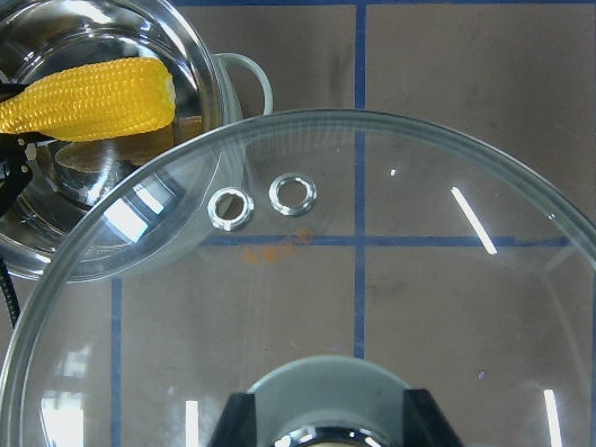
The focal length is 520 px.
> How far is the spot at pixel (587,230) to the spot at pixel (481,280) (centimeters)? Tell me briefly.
From the spot at pixel (587,230) to the spot at pixel (481,280) it is 30.6 centimeters.
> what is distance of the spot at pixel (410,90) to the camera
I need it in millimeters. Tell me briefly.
Seen from the camera, the spot at pixel (410,90) lies at a depth of 504 millimeters.
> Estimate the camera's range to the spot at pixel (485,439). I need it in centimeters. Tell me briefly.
The distance from the camera to the spot at pixel (485,439) is 48.1 centimeters.
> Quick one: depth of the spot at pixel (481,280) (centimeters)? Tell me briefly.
The depth of the spot at pixel (481,280) is 48.1 centimeters.
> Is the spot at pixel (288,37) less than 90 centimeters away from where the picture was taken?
Yes
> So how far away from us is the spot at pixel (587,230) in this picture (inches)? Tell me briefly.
The depth of the spot at pixel (587,230) is 7.3 inches.
